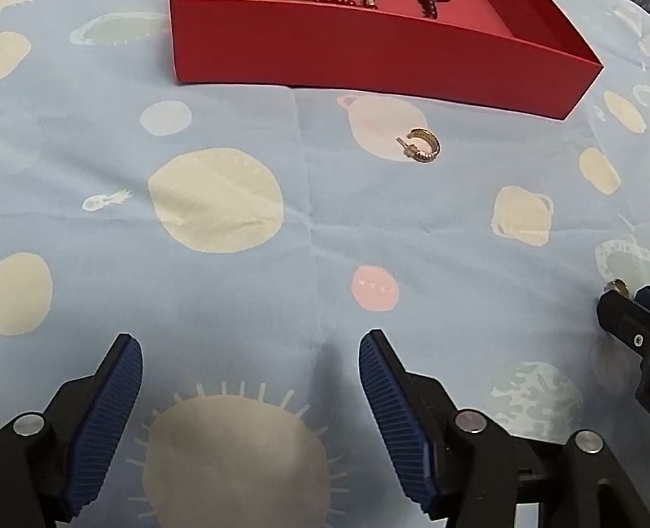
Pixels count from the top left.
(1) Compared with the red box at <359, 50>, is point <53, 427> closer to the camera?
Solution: Yes
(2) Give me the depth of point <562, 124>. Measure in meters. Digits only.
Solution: 0.239
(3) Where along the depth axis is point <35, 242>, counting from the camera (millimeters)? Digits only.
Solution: 140
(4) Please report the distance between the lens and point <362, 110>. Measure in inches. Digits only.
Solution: 7.9
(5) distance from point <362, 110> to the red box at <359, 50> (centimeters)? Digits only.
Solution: 3.0
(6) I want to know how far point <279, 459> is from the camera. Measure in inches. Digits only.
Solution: 5.1
